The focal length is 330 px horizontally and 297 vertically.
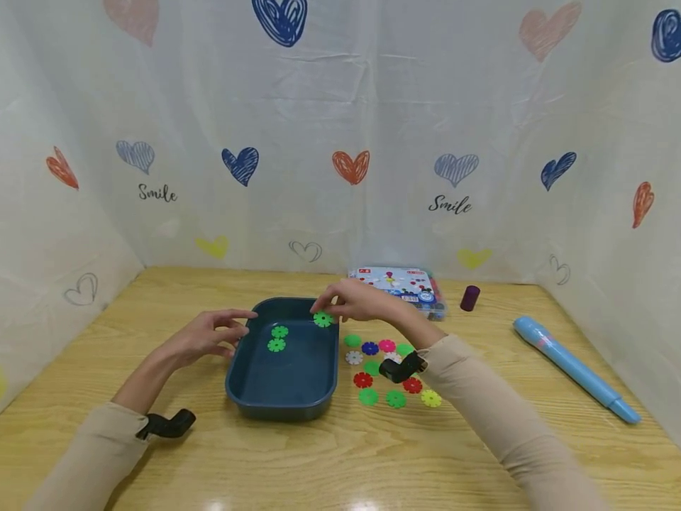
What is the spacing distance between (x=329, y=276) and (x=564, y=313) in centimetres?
54.9

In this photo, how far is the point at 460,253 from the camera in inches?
30.46

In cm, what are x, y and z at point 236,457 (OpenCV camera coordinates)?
(-14.0, 30.2, 44.4)

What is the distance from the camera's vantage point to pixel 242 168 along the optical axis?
2.030ft

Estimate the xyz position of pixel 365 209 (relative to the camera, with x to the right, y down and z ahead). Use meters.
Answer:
(0.053, -0.107, 0.694)

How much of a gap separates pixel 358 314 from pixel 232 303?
369mm

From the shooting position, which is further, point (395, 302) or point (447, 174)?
point (447, 174)

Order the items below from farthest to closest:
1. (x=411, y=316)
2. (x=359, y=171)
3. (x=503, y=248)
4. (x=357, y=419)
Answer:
(x=503, y=248) → (x=359, y=171) → (x=357, y=419) → (x=411, y=316)

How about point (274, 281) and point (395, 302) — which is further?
point (274, 281)

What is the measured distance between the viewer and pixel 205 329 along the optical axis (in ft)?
1.657

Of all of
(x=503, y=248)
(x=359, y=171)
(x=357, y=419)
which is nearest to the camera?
(x=357, y=419)

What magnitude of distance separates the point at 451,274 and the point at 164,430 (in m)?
0.665

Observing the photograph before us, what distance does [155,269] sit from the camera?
813 millimetres

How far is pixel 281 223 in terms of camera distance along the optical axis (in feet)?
2.384

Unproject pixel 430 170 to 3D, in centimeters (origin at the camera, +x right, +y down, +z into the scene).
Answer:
(17.4, -18.2, 63.1)

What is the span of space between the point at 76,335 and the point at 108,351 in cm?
9.7

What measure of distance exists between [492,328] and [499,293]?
0.510ft

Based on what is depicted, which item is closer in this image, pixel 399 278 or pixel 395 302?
pixel 395 302

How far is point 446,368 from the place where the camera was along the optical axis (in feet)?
1.297

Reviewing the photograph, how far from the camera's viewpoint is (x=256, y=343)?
621 mm

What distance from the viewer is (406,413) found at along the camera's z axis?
51.3 cm

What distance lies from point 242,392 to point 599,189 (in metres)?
0.755

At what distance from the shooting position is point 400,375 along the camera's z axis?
0.447 m
